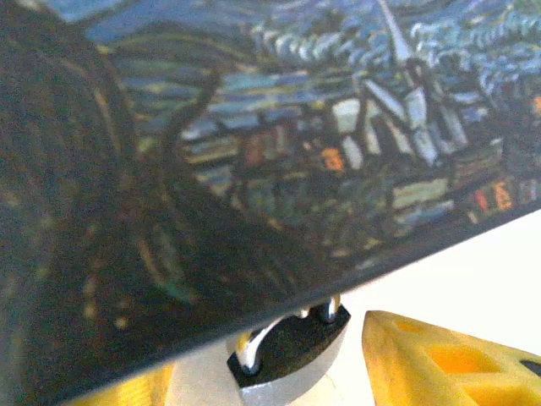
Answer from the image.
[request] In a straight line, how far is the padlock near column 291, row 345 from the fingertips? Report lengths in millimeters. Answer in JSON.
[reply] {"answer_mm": 11}
